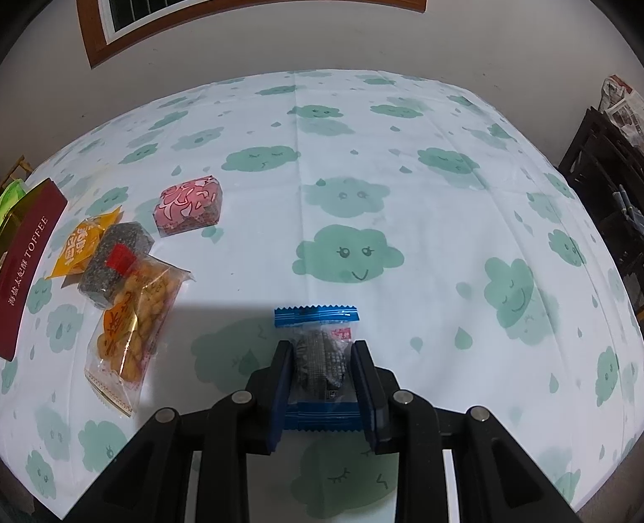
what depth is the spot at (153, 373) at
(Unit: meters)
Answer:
roughly 0.114 m
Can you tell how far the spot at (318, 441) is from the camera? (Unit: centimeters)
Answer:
roughly 9.8 cm
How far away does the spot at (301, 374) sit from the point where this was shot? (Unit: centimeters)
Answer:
roughly 10.4 cm
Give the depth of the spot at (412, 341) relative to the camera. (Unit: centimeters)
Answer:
roughly 12.7 cm
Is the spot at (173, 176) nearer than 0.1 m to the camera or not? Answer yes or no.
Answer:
no
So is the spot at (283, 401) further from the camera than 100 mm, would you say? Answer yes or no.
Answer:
no
